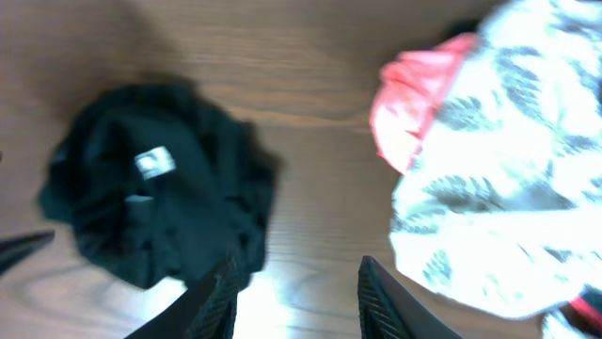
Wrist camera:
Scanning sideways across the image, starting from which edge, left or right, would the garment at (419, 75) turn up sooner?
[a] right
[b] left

a

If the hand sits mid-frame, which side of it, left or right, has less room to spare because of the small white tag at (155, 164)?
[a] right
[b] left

b

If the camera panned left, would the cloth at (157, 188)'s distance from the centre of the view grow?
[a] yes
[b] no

b

